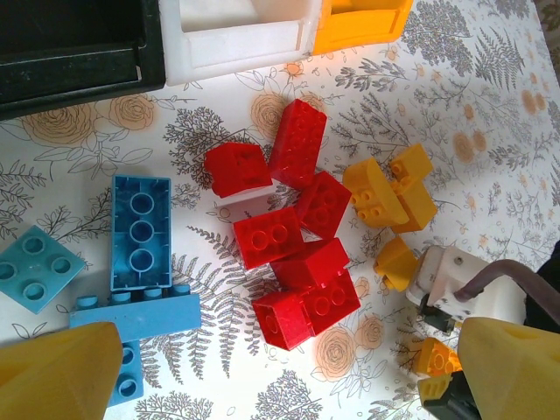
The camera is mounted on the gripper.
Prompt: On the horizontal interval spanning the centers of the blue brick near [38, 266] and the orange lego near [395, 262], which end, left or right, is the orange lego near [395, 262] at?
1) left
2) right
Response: 2)

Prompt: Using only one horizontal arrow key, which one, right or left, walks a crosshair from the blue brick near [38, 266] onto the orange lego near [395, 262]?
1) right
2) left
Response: 1)

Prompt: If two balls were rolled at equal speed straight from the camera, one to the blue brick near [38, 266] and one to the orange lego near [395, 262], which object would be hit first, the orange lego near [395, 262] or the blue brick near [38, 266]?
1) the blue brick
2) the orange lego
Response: 1)

